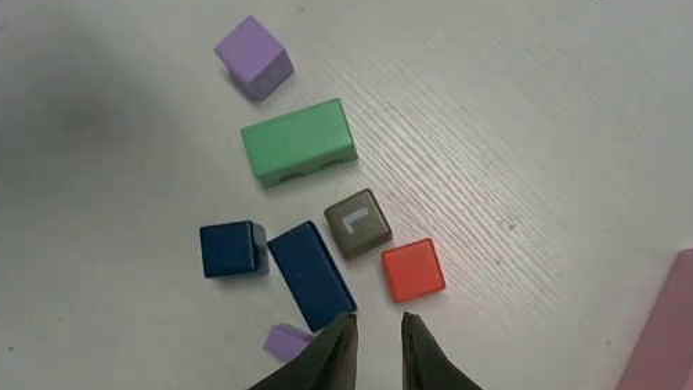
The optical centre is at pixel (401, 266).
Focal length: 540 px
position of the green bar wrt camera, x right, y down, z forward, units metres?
(-0.064, -0.067, 0.304)
